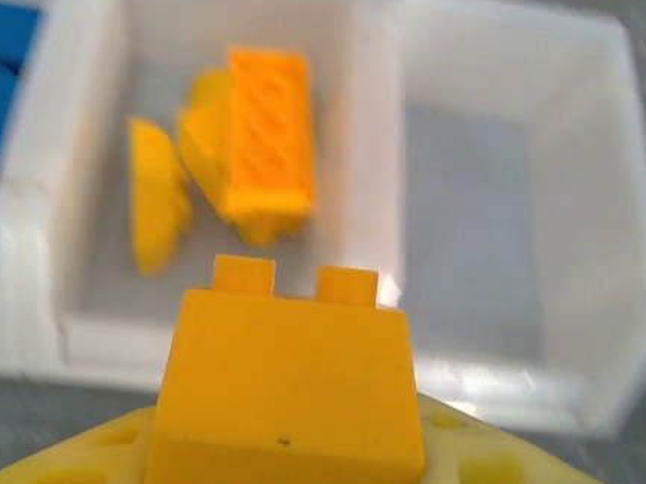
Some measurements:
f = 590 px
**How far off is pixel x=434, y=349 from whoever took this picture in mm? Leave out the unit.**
283

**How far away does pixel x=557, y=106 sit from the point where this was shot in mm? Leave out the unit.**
305

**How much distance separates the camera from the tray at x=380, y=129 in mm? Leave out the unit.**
226

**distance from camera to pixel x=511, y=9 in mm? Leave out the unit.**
266

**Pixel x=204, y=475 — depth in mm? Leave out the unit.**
69

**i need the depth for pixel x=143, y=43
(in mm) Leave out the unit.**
286

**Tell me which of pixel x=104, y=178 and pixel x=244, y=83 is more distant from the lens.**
pixel x=104, y=178

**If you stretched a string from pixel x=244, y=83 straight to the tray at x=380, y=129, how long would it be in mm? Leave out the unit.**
56

